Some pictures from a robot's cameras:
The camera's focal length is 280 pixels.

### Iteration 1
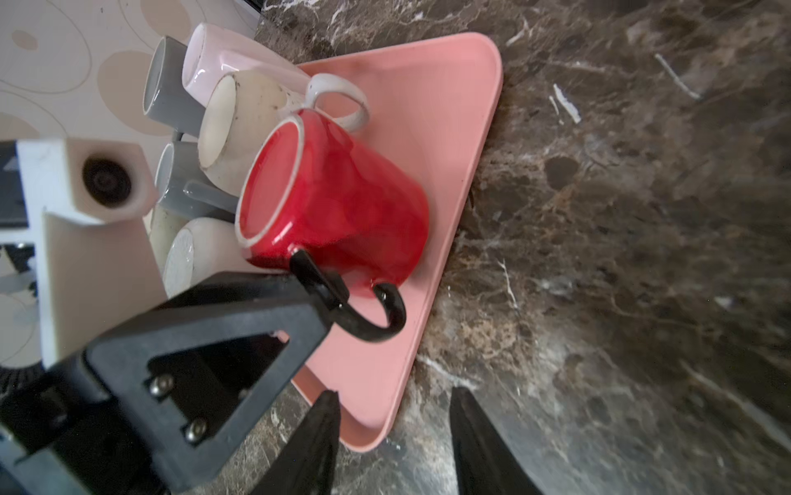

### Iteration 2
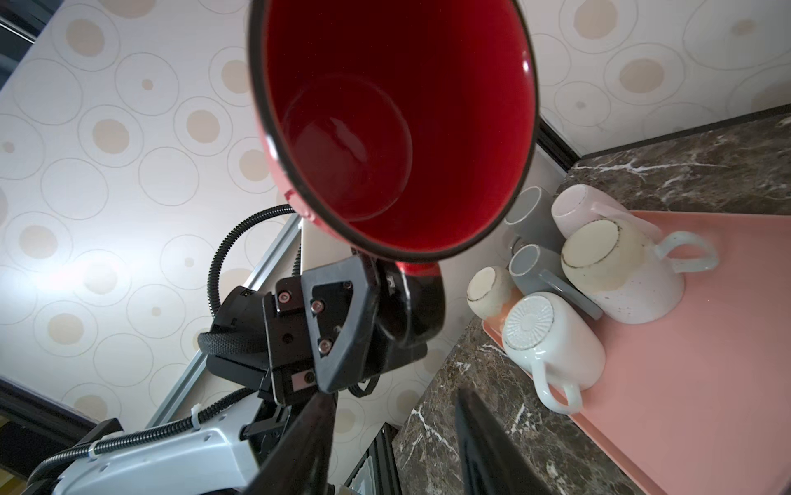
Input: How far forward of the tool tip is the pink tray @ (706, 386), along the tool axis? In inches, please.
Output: About 4.1 inches.
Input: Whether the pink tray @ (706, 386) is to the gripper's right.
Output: Yep
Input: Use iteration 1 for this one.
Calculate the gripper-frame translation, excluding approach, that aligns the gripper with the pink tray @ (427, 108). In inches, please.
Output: About 1.0 inches right and 3.1 inches up.
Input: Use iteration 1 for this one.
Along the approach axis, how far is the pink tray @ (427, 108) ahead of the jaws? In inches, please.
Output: Estimated 6.3 inches.
